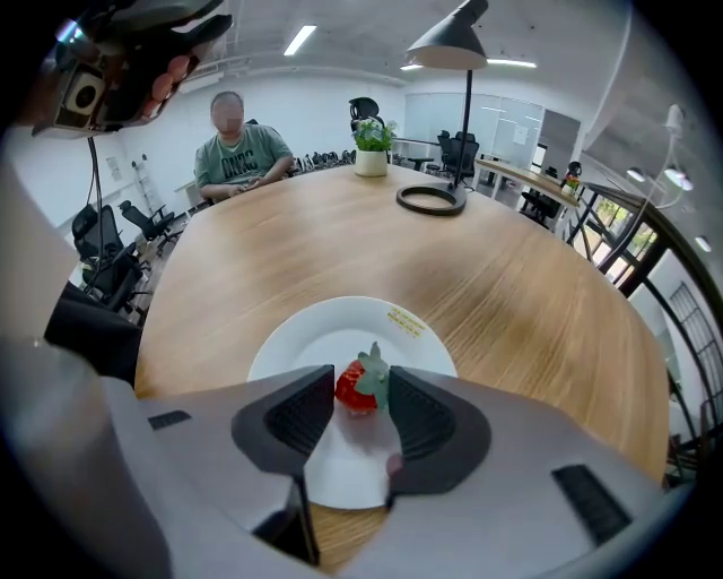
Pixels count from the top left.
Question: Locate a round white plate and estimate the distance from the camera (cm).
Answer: (321, 329), 13.9 centimetres

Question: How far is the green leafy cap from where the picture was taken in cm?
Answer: 10.1 centimetres.

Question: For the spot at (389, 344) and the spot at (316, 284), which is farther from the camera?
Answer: The spot at (316, 284).

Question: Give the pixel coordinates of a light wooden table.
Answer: (510, 283)

